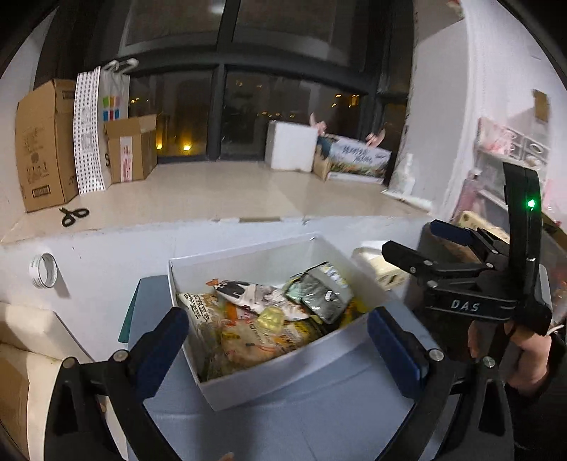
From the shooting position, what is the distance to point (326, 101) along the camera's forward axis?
0.836 m

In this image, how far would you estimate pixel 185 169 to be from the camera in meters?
0.707

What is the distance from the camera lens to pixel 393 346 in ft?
0.266

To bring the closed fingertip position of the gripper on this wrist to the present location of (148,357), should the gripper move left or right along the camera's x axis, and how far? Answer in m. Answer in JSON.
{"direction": "left", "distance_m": 0.053}

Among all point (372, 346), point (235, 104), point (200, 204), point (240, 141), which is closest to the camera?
point (372, 346)

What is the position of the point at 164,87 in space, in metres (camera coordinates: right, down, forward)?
(-0.463, -0.633, 0.611)

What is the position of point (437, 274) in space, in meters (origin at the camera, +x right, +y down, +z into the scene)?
(0.128, 0.023, 0.142)

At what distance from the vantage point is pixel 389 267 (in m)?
0.434

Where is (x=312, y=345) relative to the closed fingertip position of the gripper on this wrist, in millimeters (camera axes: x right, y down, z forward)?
(36, 74, 87)

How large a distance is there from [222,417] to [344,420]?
0.564 feet

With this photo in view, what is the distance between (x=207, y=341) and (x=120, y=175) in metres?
0.620

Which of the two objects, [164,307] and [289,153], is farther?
[289,153]

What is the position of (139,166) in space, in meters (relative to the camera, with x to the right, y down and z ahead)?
(-0.445, -0.250, 0.555)

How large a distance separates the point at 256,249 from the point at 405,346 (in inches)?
12.54

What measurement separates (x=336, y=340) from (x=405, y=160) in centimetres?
77.4

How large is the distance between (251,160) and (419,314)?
1170mm

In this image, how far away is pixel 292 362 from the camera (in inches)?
8.61

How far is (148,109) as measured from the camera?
639mm

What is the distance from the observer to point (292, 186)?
2.087 ft

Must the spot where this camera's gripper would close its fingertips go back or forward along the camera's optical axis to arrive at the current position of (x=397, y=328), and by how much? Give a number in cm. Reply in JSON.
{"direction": "back", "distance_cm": 4.4}

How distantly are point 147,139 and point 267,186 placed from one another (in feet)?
1.485

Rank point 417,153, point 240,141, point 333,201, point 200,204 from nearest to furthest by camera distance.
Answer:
point 200,204
point 333,201
point 417,153
point 240,141

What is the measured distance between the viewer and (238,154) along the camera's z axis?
0.878 meters

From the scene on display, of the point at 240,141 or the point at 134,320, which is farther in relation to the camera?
the point at 240,141

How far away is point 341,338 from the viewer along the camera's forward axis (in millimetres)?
255

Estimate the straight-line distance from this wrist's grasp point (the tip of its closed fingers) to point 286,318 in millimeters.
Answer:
197

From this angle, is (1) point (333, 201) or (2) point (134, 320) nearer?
(2) point (134, 320)
